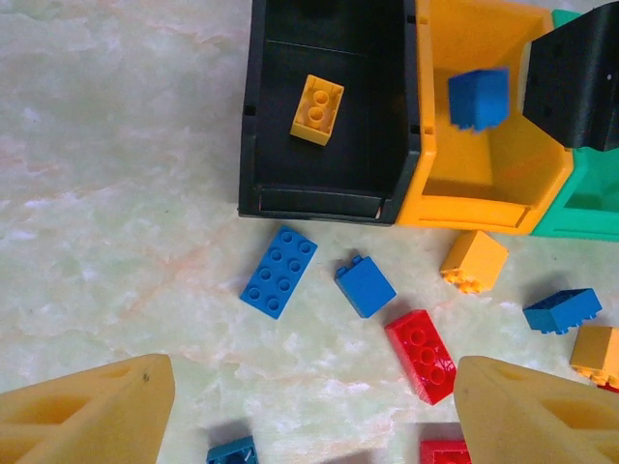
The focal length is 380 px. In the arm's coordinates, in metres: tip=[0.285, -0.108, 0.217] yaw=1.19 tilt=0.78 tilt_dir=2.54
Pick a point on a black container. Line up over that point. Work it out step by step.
Black container: pixel (355, 43)
Where the gripper would land: (259, 334)
Error right in the image ≈ 0.073 m
Error up in the image ≈ 0.254 m
Image right, in the arm's axes = (cos(yaw), sin(yaw)) = (cos(1.19), sin(1.19)) = (0.372, 0.928)
Image up, in the arm's axes = (-sin(yaw), cos(yaw)) = (-0.928, 0.372)
Move = error right * image right + error up * image up = 0.073 * (0.372, 0.928) + 0.254 * (-0.928, 0.372) = (-0.209, 0.162) m
Goal = tip + move = (0.285, -0.108) + (-0.209, 0.162) = (0.076, 0.054) m
Length of the move = sqrt((-0.209)^2 + 0.162^2) = 0.264 m
Lined up already (within 0.02 m)? 0.264 >= 0.02, so no
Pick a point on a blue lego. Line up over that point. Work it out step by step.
Blue lego: pixel (269, 289)
Where the gripper would land: (259, 334)
Error right in the image ≈ 0.004 m
Error up in the image ≈ 0.032 m
Image right, in the arm's axes = (cos(yaw), sin(yaw)) = (cos(1.19), sin(1.19)) = (0.372, 0.928)
Image up, in the arm's axes = (-sin(yaw), cos(yaw)) = (-0.928, 0.372)
Move = error right * image right + error up * image up = 0.004 * (0.372, 0.928) + 0.032 * (-0.928, 0.372) = (-0.028, 0.016) m
Goal = tip + move = (0.285, -0.108) + (-0.028, 0.016) = (0.257, -0.092) m
Length of the move = sqrt((-0.028)^2 + 0.016^2) = 0.032 m
Lined up already (within 0.02 m)? 0.032 >= 0.02, so no
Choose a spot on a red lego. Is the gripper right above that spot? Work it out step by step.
Red lego: pixel (416, 340)
Where the gripper would land: (259, 334)
Error right in the image ≈ 0.119 m
Error up in the image ≈ -0.003 m
Image right, in the arm's axes = (cos(yaw), sin(yaw)) = (cos(1.19), sin(1.19)) = (0.372, 0.928)
Image up, in the arm's axes = (-sin(yaw), cos(yaw)) = (-0.928, 0.372)
Move = error right * image right + error up * image up = 0.119 * (0.372, 0.928) + (-0.003) * (-0.928, 0.372) = (0.047, 0.109) m
Goal = tip + move = (0.285, -0.108) + (0.047, 0.109) = (0.332, 0.001) m
Length of the move = sqrt(0.047^2 + 0.109^2) = 0.119 m
Lined up (within 0.02 m)? 0.119 >= 0.02, so no
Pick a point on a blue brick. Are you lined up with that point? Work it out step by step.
Blue brick: pixel (478, 92)
Where the gripper would land: (259, 334)
Error right in the image ≈ 0.150 m
Error up in the image ≈ 0.179 m
Image right, in the arm's axes = (cos(yaw), sin(yaw)) = (cos(1.19), sin(1.19)) = (0.372, 0.928)
Image up, in the arm's axes = (-sin(yaw), cos(yaw)) = (-0.928, 0.372)
Move = error right * image right + error up * image up = 0.150 * (0.372, 0.928) + 0.179 * (-0.928, 0.372) = (-0.110, 0.206) m
Goal = tip + move = (0.285, -0.108) + (-0.110, 0.206) = (0.175, 0.098) m
Length of the move = sqrt((-0.110)^2 + 0.206^2) = 0.234 m
Lined up (within 0.02 m)? 0.234 >= 0.02, so no
